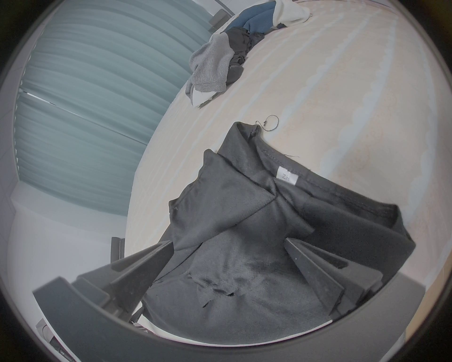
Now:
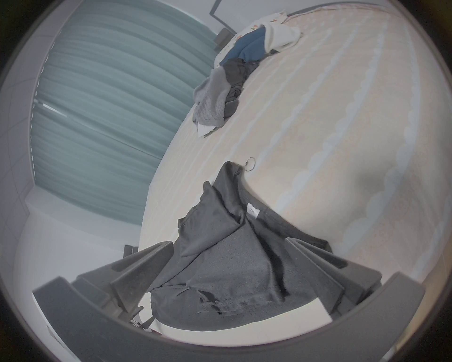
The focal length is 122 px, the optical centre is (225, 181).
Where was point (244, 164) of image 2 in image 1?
[261, 124]
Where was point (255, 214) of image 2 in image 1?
[292, 181]
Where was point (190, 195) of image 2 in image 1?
[183, 173]
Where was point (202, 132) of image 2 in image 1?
[198, 101]
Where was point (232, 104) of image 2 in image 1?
[237, 69]
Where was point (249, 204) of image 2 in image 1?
[281, 168]
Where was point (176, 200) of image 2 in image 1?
[165, 182]
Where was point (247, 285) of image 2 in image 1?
[285, 285]
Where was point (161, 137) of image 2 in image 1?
[147, 120]
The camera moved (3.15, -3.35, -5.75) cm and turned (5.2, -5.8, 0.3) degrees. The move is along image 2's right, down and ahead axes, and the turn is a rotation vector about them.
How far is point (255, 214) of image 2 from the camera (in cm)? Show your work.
In image 1: (292, 181)
Lens distortion: small
Corrected for the turn = (292, 181) rotated by (-5.2, 5.8, -0.3) degrees = (309, 192)
Disparity in x = 309 − 255 = 54 px
Pixels from centre = 309 − 225 = 84 px
Depth = (focal length × move right − pixels from centre × move ahead) / disparity = (122 × 3.15 − 84 × (-5.75)) / 54 = (384.3 − (-483)) / 54 = 867.3 / 54 = 16.1 cm
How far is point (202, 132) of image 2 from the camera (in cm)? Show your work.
In image 1: (198, 101)
Lens distortion: too large to triangulate
Estimated depth ≈ 37.4 cm
